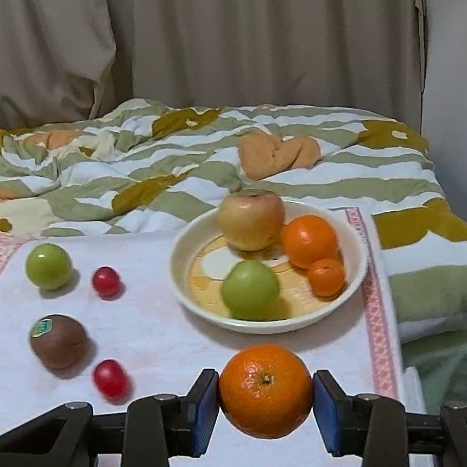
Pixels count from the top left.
(1) Turn the photo upside down with a half-turn. Is the brown kiwi at (56, 337) then to the right or left of the green apple at (250, 288)?
Solution: right
(2) If the image were rotated 180 degrees in its own plane, which side of the brown kiwi at (56, 337) would the green apple at (250, 288) be on, right or left?
Solution: left
